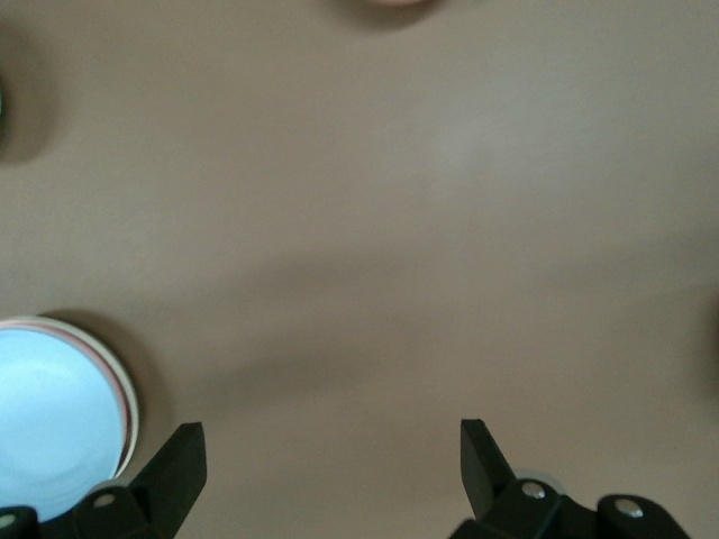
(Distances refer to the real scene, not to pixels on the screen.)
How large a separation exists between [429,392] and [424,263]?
0.132 metres

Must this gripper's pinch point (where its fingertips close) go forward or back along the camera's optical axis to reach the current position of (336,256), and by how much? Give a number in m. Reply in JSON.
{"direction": "forward", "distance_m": 0.261}

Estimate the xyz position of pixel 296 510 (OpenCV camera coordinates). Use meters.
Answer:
(-0.072, 0.259, 0.467)

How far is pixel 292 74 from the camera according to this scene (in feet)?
1.317

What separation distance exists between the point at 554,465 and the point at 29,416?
0.532 m

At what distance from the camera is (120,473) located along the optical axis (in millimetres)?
435

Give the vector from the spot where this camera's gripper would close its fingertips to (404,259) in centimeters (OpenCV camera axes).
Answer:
(5.2, -7.1, 25.7)

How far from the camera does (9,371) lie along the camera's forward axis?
42.4cm

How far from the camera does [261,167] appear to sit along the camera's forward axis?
1.365ft

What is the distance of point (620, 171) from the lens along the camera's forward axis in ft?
1.299

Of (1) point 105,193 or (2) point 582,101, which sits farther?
(1) point 105,193

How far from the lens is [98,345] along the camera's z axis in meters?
0.417

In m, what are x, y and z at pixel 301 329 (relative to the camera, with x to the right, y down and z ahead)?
(-0.061, 0.059, 0.438)

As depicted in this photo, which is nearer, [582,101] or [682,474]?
[582,101]

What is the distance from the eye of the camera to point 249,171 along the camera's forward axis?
0.417 metres

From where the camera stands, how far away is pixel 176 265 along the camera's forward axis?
43.6 centimetres

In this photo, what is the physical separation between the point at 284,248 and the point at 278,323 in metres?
0.077

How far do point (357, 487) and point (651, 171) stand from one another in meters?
0.425

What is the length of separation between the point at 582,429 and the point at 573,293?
14.0 cm

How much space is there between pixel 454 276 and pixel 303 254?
0.484 feet

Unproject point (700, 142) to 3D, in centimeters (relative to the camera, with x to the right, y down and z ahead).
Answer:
(30.5, -11.7, 38.8)

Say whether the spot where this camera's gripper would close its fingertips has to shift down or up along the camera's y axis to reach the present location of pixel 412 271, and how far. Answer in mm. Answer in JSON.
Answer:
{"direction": "up", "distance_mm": 60}

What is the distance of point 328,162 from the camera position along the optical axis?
1.350ft

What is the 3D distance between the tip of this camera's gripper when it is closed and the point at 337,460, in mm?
325

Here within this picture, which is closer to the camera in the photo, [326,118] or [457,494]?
[326,118]
